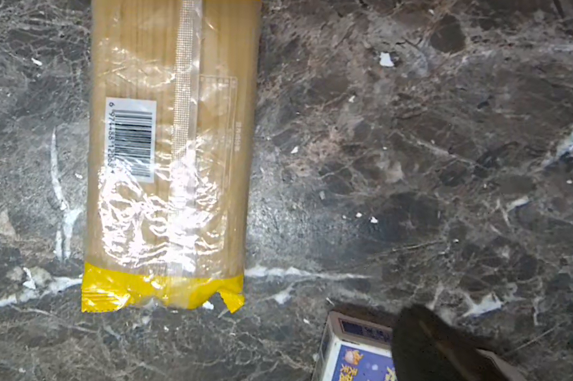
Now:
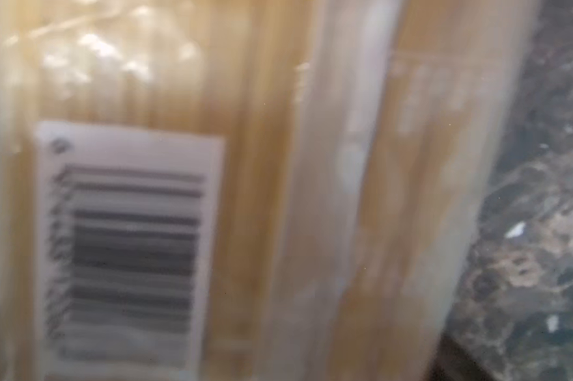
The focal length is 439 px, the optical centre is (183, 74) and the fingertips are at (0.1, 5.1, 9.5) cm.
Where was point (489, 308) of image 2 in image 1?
[291, 187]
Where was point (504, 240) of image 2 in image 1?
[291, 154]
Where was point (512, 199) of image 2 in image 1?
[290, 136]
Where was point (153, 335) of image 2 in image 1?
[140, 164]
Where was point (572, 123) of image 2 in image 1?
[307, 104]
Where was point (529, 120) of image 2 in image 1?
[290, 103]
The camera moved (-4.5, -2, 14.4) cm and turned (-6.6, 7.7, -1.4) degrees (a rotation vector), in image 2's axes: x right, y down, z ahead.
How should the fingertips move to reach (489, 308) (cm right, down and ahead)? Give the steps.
Same point in image 1: (291, 187)
Lens distortion: small
Without the rotation = (291, 187) rotated by (6.6, -7.7, 1.4) degrees = (226, 134)
Parallax in x = 226 - 489 = -263 px
Pixels from centre = 226 - 183 = 43 px
Depth = (focal length × move right - pixels from centre × move ahead) / parallax = (439 × (-4.5) - 43 × 14.4) / (-263) = (-1975.5 - 619.2) / (-263) = -2594.7 / (-263) = 9.9 cm
Right of the camera ≈ 6.9 cm
Down from the camera ≈ 4.9 cm
Offset = (right, down, depth) - fingertips = (6.9, 4.9, 9.9) - (0.1, 5.1, 9.5) = (6.8, -0.2, 0.4) cm
Would the fingertips close on that exact spot? no
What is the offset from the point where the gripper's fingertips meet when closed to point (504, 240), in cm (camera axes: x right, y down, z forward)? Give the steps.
Same point in image 1: (291, 154)
Lens distortion: small
Without the rotation = (291, 154) rotated by (6.6, -7.7, 1.4) degrees = (228, 103)
Parallax in x = 228 - 504 = -276 px
Pixels from centre = 228 - 183 = 45 px
Depth = (focal length × move right - pixels from centre × move ahead) / parallax = (439 × (-4.5) - 45 × 14.4) / (-276) = (-1975.5 - 648) / (-276) = -2623.5 / (-276) = 9.5 cm
Right of the camera ≈ 7.0 cm
Down from the camera ≈ 3.4 cm
Offset = (right, down, depth) - fingertips = (7.0, 3.4, 9.5) - (0.1, 5.1, 9.5) = (6.9, -1.7, 0.0) cm
Would the fingertips close on that exact spot? no
